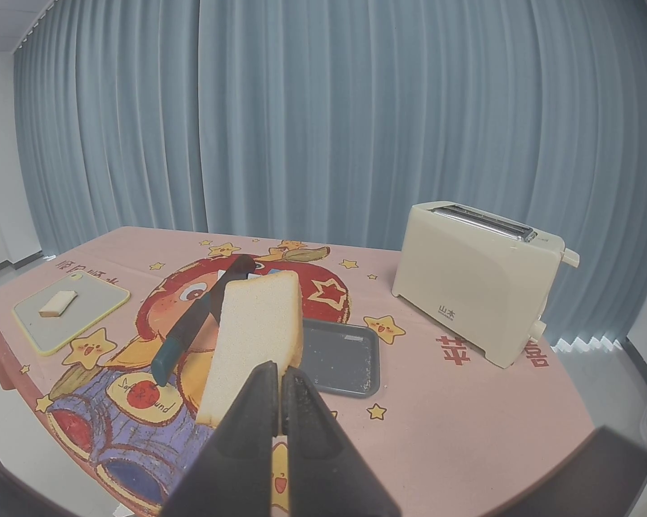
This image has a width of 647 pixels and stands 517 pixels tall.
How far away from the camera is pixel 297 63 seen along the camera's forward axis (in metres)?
0.810

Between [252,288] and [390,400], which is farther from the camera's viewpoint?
[390,400]

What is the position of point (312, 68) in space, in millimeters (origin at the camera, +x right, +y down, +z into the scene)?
(-15, -802, 815)

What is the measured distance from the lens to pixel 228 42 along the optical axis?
77.5cm

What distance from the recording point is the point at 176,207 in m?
1.162

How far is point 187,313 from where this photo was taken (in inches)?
9.29

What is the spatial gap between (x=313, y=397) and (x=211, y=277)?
1.354 ft

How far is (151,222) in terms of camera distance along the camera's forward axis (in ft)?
4.135

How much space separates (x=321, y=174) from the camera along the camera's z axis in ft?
3.264

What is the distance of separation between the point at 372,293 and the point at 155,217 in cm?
144.1

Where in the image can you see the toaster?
(479, 275)

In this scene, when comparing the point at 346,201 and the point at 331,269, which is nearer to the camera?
the point at 331,269

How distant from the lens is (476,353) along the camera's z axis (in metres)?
0.288

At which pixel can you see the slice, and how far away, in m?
(254,336), 0.099 m

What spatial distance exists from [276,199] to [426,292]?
89.8 centimetres

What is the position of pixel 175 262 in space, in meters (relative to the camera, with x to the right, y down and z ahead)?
(-0.335, 0.013, 0.465)

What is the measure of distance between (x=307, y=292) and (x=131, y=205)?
5.062 feet

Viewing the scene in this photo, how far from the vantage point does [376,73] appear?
2.549 ft

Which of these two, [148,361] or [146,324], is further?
[146,324]
